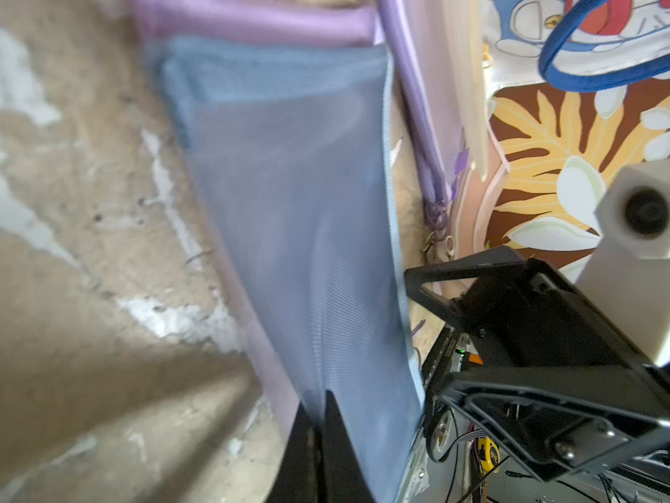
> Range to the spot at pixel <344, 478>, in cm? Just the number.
6.1
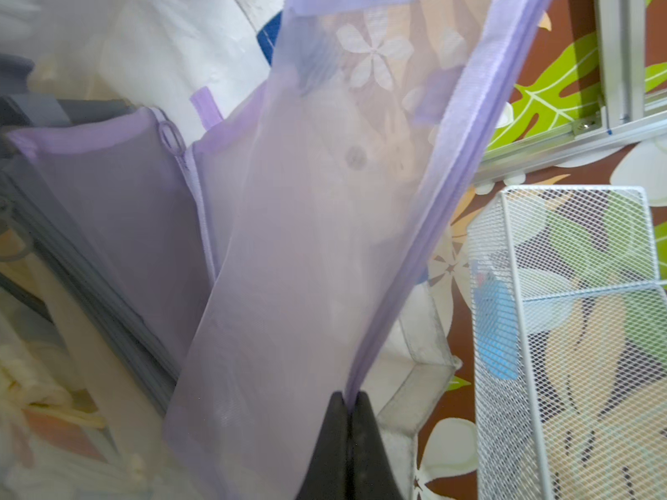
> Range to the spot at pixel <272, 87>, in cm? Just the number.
16.6
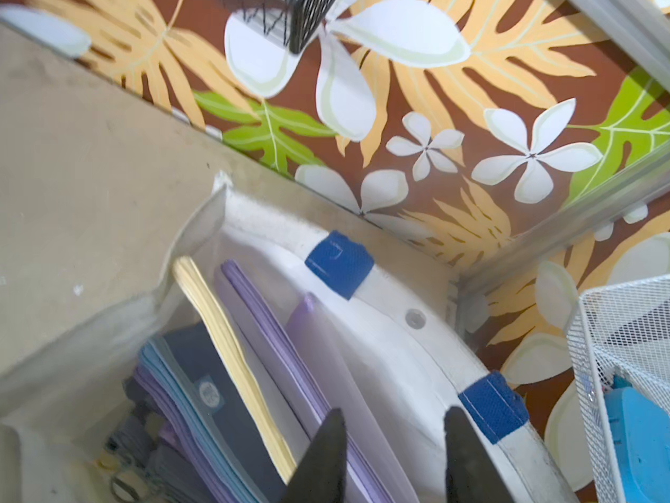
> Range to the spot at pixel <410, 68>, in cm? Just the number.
35.7
